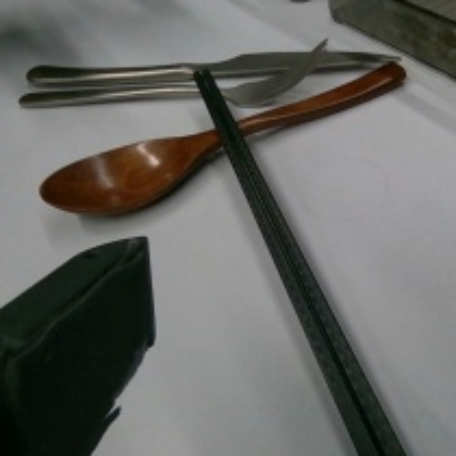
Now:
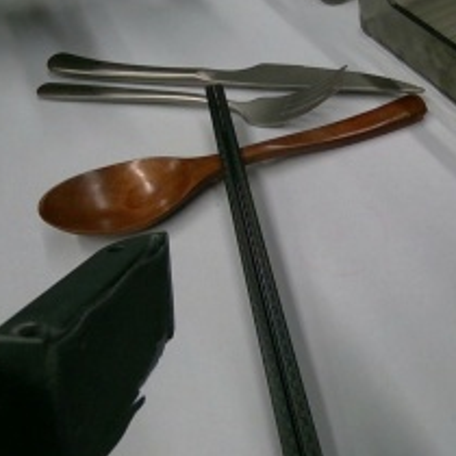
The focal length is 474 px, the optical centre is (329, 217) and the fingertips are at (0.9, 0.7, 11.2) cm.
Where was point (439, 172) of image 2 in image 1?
[427, 125]
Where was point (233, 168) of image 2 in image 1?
[232, 138]
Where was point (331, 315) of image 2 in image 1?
[346, 259]
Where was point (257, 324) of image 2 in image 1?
[286, 283]
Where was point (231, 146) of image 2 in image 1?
[227, 121]
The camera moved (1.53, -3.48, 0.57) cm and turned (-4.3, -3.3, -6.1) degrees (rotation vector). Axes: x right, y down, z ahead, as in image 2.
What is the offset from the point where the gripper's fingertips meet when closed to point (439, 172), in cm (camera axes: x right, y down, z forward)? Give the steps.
Match in image 1: (427, 125)
Lens distortion: small
Corrected for the turn = (427, 125) rotated by (4.3, 3.3, 6.1) degrees = (469, 99)
Parallax in y = 99 - 172 = -73 px
Pixels from centre = 99 - 217 = -118 px
Depth = (focal length * move down - pixels from centre * move ahead) / parallax = (474 * (-3.48) - (-118) * 0.57) / (-73) = (-1649.52 - (-67.26)) / (-73) = -1582.26 / (-73) = 21.7 cm
Right of the camera = (x - centre x) * depth / focal length = (439 - 329) * 21.7 / 474 = 5.0 cm
Down from the camera = (y - centre y) * depth / focal length = (172 - 217) * 21.7 / 474 = -2.1 cm
From the fingertips = (right, down, depth) - fingertips = (5.0, -2.1, 21.7) - (0.9, 0.7, 11.2) = (4.1, -2.8, 10.5) cm
Between the fingers? no
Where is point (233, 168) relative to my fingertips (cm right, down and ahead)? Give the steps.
Match in image 1: (232, 138)
Lens distortion: small
Corrected for the turn = (232, 138) rotated by (4.3, 3.3, 6.1) degrees = (270, 93)
Parallax in y = 93 - 168 = -75 px
Pixels from centre = 93 - 217 = -124 px
Depth = (focal length * move down - pixels from centre * move ahead) / parallax = (474 * (-3.48) - (-124) * 0.57) / (-75) = (-1649.52 - (-70.68)) / (-75) = -1578.84 / (-75) = 21.1 cm
Right of the camera = (x - centre x) * depth / focal length = (233 - 329) * 21.1 / 474 = -4.3 cm
Down from the camera = (y - centre y) * depth / focal length = (168 - 217) * 21.1 / 474 = -2.2 cm
From the fingertips = (right, down, depth) - fingertips = (-4.3, -2.2, 21.1) - (0.9, 0.7, 11.2) = (-5.2, -2.9, 9.9) cm
Between the fingers? no
